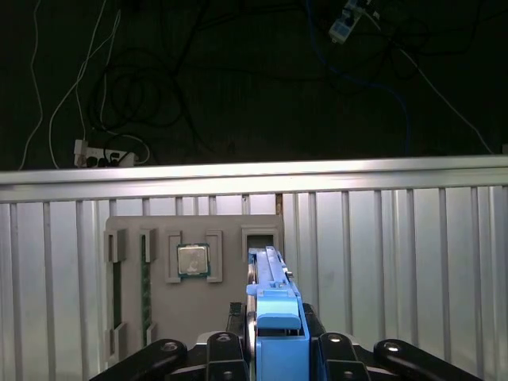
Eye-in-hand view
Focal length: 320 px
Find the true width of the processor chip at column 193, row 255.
1.4 inches

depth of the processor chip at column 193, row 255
14.0 inches

